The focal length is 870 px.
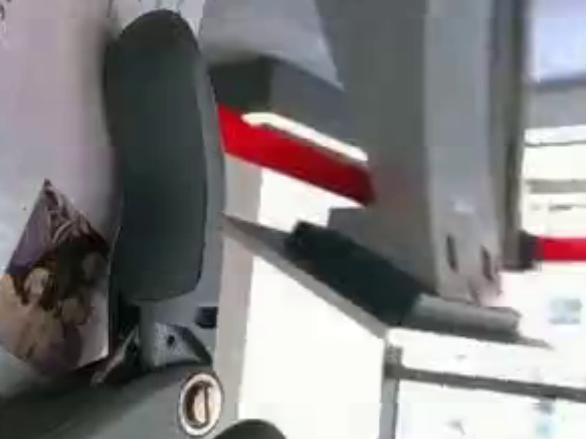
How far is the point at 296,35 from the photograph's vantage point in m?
3.029

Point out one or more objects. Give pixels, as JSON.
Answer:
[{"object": "card", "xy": [41, 71]}]

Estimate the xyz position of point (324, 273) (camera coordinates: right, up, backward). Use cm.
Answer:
(3.2, -6.7, -109.5)

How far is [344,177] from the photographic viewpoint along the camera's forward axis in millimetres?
1187

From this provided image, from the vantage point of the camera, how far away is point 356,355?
11.724 ft

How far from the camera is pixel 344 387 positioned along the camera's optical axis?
137.71 inches

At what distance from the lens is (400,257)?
117.3 cm

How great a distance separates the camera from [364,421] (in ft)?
11.858

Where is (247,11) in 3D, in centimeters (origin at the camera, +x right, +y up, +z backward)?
(-15.9, 68.3, -285.5)

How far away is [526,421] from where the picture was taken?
3.465m

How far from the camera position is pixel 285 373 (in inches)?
125.84
